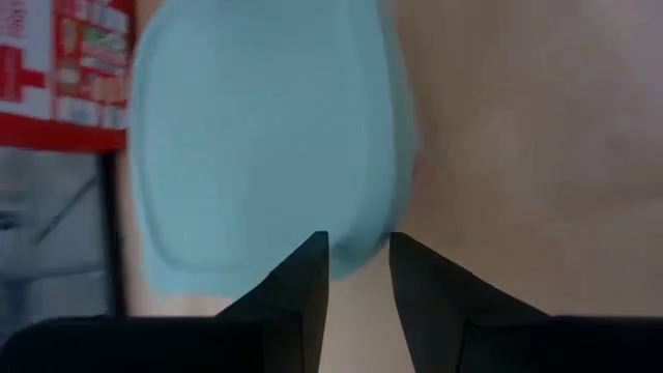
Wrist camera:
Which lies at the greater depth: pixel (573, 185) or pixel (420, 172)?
pixel (420, 172)
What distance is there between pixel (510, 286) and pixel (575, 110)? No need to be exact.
approx. 3 inches
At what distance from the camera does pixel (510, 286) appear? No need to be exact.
approx. 6 inches
